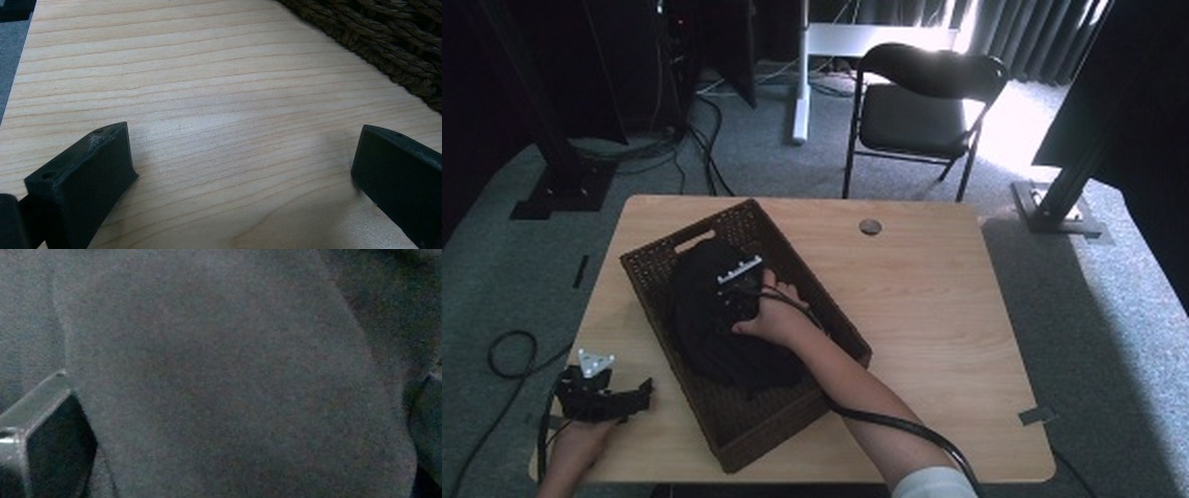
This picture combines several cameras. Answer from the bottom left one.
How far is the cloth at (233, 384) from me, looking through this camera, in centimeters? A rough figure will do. about 7 centimeters
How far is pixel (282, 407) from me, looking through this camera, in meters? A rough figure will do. about 0.07 meters
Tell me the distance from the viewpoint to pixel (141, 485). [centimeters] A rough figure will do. about 7 centimeters
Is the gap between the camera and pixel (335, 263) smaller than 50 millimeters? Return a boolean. false
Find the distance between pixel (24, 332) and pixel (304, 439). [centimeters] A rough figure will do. about 8 centimeters
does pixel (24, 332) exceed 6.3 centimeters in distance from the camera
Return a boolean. true
